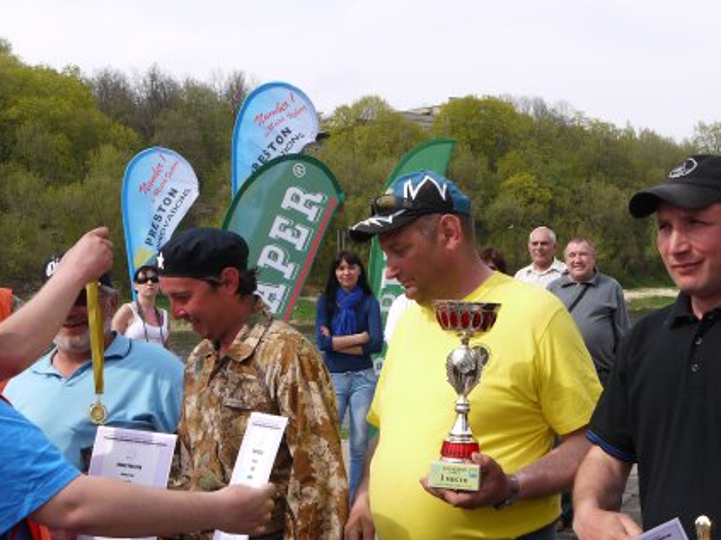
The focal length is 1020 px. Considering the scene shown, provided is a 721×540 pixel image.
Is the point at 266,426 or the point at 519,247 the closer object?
the point at 266,426

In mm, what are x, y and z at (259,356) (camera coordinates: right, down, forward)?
(-309, 269, 3136)

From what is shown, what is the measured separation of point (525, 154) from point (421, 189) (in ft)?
221

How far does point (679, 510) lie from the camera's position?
7.81 feet

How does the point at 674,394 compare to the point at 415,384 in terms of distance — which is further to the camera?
the point at 415,384

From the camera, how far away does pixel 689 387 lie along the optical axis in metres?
2.40

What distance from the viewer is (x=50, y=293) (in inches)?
112

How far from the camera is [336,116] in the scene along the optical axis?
7349 centimetres

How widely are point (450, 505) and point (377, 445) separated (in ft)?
1.35

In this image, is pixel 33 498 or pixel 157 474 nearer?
pixel 33 498

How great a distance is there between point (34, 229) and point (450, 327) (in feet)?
144

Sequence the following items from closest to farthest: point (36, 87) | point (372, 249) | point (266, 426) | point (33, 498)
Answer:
point (33, 498) → point (266, 426) → point (372, 249) → point (36, 87)

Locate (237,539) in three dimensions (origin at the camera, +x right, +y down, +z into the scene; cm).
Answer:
(-35, 78, 289)

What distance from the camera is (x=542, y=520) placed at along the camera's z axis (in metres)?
2.88

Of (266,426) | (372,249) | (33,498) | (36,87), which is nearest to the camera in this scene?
(33,498)

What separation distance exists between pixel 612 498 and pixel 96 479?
1322 millimetres

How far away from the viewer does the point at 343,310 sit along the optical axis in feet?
30.5

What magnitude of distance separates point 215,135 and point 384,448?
58.0m

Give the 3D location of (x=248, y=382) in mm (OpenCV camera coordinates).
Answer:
(-346, 348, 3131)

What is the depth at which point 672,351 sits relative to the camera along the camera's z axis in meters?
2.49

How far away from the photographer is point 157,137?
61483mm

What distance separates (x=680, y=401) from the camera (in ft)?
7.93

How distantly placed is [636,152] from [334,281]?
66739 mm
